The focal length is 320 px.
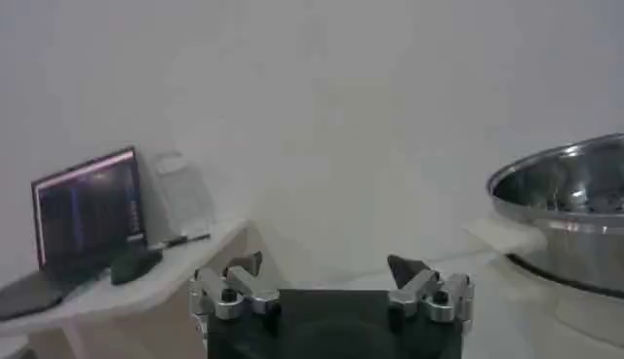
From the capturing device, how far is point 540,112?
0.624 metres

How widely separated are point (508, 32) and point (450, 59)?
0.109 meters

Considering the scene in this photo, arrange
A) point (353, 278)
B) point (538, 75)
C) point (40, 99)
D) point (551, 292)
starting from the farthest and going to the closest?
1. point (40, 99)
2. point (353, 278)
3. point (538, 75)
4. point (551, 292)

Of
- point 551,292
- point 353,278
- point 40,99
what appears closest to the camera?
point 551,292

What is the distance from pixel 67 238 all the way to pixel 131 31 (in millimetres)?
568

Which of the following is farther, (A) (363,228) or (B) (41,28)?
(B) (41,28)

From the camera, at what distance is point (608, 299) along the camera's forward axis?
271 mm

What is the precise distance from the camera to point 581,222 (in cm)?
26.7

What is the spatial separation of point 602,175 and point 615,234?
25.4 cm

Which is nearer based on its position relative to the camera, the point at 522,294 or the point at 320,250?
the point at 522,294

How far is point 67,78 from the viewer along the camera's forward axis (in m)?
0.830

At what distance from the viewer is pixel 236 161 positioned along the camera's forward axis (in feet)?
2.534

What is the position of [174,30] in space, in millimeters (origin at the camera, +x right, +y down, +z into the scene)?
(-317, -348, 745)

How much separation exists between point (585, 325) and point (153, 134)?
0.862m

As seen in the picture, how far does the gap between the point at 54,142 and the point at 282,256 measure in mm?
701

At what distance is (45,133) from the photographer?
2.871ft

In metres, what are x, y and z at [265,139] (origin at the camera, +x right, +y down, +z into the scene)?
(-0.103, -0.095, 0.747)

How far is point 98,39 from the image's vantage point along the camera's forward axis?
791mm

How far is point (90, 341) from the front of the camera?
0.974 metres

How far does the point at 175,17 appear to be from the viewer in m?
0.738

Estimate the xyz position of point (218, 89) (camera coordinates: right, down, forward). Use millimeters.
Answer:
(-212, -212, 749)

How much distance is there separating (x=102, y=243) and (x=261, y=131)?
0.506 meters

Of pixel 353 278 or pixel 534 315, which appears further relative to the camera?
pixel 353 278
